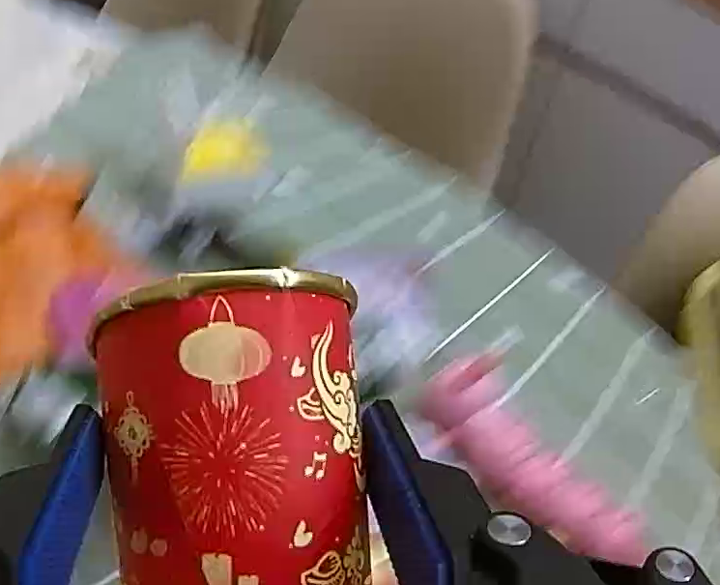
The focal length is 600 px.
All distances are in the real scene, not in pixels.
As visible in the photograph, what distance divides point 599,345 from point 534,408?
8.7cm

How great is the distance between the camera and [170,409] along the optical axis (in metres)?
0.092

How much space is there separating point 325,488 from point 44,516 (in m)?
0.045

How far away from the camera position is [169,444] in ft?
0.299

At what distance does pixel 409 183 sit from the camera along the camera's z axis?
0.453 meters

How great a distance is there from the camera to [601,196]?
1.010 m

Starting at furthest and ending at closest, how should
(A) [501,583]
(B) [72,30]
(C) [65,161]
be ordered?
(B) [72,30] > (C) [65,161] > (A) [501,583]

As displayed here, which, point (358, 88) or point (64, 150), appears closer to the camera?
point (64, 150)

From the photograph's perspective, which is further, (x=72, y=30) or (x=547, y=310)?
(x=72, y=30)

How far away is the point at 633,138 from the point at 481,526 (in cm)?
100.9

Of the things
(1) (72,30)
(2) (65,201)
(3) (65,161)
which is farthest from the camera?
(1) (72,30)

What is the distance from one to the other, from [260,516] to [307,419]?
0.059 feet

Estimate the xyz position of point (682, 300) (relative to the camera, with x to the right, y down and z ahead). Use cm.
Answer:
(27.9, 0.8, 45.4)

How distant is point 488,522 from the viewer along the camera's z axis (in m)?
0.081

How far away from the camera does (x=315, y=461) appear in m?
0.095

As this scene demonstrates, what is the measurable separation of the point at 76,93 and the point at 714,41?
0.914 metres

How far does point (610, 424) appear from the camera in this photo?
32.1cm

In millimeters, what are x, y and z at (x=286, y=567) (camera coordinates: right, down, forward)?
(-10, 45, 90)

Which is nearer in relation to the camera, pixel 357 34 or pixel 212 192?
pixel 212 192

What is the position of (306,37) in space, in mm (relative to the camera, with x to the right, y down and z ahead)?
(-77, -437, 951)

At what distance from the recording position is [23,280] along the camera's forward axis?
0.249 metres

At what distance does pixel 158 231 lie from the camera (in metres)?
0.343

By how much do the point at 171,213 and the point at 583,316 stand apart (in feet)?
0.927
